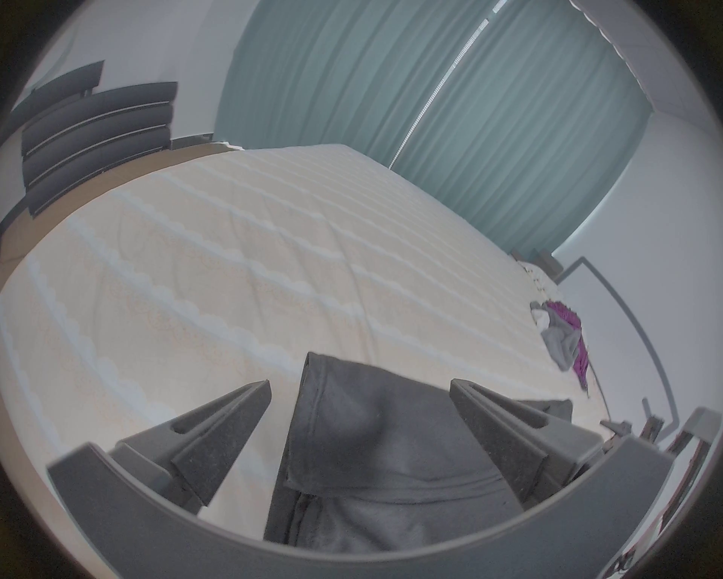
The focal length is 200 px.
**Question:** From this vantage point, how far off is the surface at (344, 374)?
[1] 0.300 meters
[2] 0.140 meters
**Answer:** [2] 0.140 meters

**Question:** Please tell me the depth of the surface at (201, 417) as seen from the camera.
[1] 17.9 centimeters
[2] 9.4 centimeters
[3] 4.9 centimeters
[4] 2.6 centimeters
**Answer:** [3] 4.9 centimeters

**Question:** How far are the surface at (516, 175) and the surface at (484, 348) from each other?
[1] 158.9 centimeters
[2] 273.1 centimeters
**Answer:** [1] 158.9 centimeters

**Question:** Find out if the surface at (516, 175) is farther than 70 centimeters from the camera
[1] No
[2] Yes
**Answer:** [2] Yes

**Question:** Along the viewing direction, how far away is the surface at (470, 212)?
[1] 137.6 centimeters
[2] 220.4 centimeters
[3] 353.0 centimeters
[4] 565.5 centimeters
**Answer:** [1] 137.6 centimeters

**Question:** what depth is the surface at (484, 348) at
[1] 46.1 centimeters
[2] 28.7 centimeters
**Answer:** [2] 28.7 centimeters

